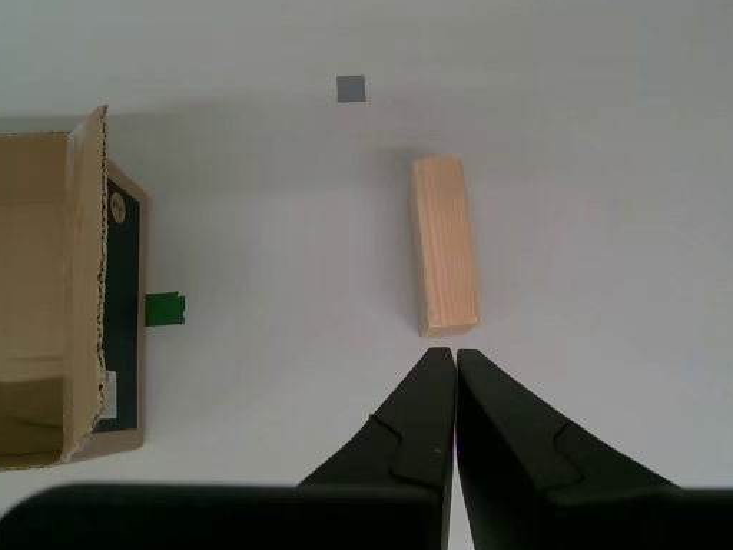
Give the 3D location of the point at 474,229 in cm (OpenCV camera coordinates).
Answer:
(9.0, -3.7, 45.5)

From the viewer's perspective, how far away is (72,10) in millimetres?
502

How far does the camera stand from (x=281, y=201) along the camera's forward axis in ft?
1.51

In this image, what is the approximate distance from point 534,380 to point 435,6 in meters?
0.34

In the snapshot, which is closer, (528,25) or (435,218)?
(435,218)

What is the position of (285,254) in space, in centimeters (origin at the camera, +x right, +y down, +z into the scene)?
(-6.4, -1.6, 45.1)

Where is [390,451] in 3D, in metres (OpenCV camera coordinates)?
(0.003, 0.021, 0.065)

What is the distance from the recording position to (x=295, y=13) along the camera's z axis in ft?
1.64

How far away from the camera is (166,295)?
0.45m

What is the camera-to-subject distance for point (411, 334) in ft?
1.43

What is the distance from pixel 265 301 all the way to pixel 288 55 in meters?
0.22

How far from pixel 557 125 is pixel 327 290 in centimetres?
24.5

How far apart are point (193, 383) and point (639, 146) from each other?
1.373 ft

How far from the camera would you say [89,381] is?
0.935 feet

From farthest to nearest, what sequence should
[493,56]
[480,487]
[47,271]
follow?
[493,56], [47,271], [480,487]

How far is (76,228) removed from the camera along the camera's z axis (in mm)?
324

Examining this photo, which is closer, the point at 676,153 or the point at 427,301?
the point at 427,301

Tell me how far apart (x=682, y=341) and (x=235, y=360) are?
0.36m

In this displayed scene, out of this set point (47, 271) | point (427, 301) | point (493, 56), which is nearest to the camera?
point (427, 301)

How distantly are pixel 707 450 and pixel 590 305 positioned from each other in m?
0.14

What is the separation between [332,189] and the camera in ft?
1.52

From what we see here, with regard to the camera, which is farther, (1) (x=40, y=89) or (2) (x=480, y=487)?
(1) (x=40, y=89)

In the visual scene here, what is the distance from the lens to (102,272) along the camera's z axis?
28.3 cm
